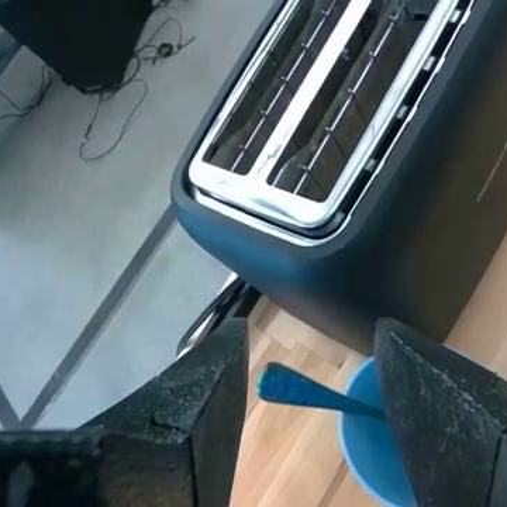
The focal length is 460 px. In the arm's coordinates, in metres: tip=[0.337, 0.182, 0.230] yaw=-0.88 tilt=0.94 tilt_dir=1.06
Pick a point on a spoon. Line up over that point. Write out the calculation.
Spoon: pixel (318, 395)
Spot straight below the gripper: (451, 442)
Gap right in the picture ≈ -0.042 m
Gap up in the picture ≈ 0.011 m
Picture right, in the arm's axes = (cos(yaw), sin(yaw)) = (cos(-0.88), sin(-0.88)) = (0.637, -0.771)
Picture up, in the arm's axes = (-sin(yaw), cos(yaw)) = (0.771, 0.637)
Move = gap right × picture right + gap up × picture up = -0.042 × (0.637, -0.771) + 0.011 × (0.771, 0.637) = (-0.018, 0.039) m
New position = tip + move = (0.337, 0.182) + (-0.018, 0.039) = (0.319, 0.221) m
Length of the move = √((-0.018)² + 0.039²) = 0.043 m
Lined up to begin with (within 0.02 m)? 0.043 ≥ 0.02, so no
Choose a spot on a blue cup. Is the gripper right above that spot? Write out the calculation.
Blue cup: pixel (382, 444)
Spot straight below the gripper: (451, 442)
Gap right in the picture ≈ -0.026 m
Gap up in the picture ≈ -0.007 m
Picture right, in the arm's axes = (cos(yaw), sin(yaw)) = (cos(-0.88), sin(-0.88)) = (0.637, -0.771)
Picture up, in the arm's axes = (-sin(yaw), cos(yaw)) = (0.771, 0.637)
Move = gap right × picture right + gap up × picture up = -0.026 × (0.637, -0.771) + (-0.007) × (0.771, 0.637) = (-0.022, 0.016) m
New position = tip + move = (0.337, 0.182) + (-0.022, 0.016) = (0.315, 0.198) m
Length of the move = √((-0.022)² + 0.016²) = 0.027 m
Lined up (within 0.02 m)? 0.027 ≥ 0.02, so no
